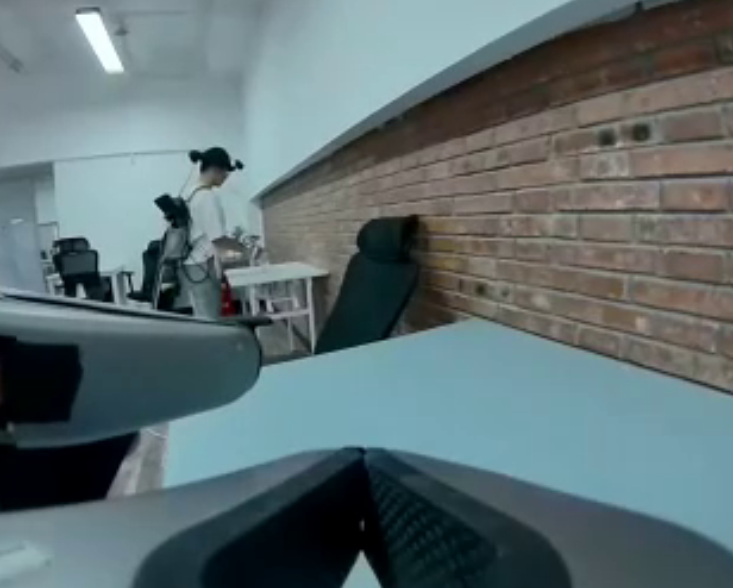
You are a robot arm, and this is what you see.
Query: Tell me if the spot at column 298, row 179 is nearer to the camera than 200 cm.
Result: nope
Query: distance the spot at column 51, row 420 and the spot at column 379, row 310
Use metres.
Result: 1.046 m
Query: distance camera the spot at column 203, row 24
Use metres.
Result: 2.766 m
